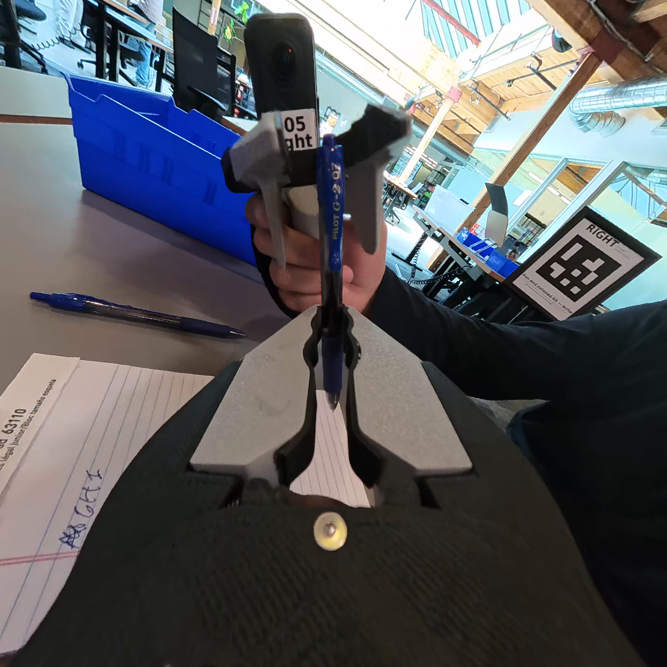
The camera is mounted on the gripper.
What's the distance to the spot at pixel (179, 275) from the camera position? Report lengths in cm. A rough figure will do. It's about 29 cm away.
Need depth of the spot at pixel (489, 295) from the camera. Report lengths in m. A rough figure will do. Its depth is about 2.17 m.
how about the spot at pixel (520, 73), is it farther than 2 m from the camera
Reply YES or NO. YES
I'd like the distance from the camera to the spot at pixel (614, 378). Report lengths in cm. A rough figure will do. Estimated at 32 cm.
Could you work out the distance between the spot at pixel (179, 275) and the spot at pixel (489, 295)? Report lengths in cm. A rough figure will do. Somewhere around 234 cm.
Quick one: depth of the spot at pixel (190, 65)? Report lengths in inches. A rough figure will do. Close to 73 in.
